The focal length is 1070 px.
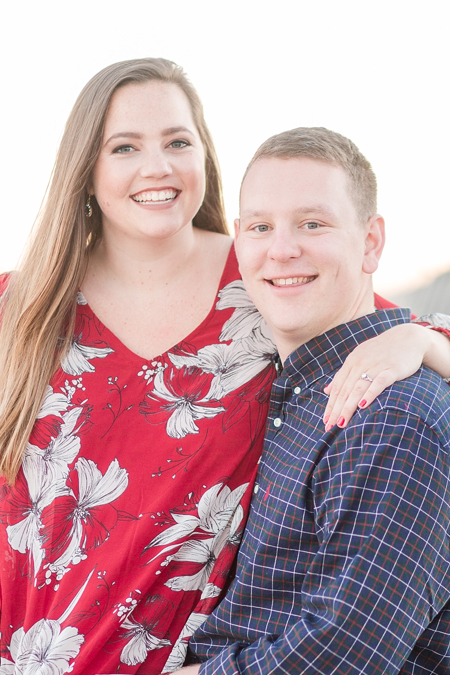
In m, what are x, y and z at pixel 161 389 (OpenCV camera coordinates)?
(-0.16, 0.13, 2.62)

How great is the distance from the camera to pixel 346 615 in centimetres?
195

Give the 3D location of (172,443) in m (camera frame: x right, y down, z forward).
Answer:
(-0.12, 0.25, 2.53)

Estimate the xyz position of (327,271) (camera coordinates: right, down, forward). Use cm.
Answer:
(23, -15, 242)

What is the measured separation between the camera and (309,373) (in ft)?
7.90

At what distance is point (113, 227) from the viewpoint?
2911 mm

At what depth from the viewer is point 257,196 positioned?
8.10 feet

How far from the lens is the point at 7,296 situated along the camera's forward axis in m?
2.84

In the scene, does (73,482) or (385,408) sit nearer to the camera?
(385,408)

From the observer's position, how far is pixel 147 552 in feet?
8.06

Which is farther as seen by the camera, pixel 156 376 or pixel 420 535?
pixel 156 376

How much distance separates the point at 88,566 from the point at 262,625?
52 cm

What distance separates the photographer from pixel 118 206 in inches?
109

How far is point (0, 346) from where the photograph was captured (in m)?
2.73

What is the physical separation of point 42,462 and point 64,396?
171 mm

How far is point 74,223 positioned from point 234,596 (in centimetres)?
111

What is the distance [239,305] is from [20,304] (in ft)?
1.83

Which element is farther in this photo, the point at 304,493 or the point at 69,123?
the point at 69,123

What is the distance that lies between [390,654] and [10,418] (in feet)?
3.74

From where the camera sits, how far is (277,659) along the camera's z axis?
77.9 inches

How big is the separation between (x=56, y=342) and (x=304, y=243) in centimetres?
70
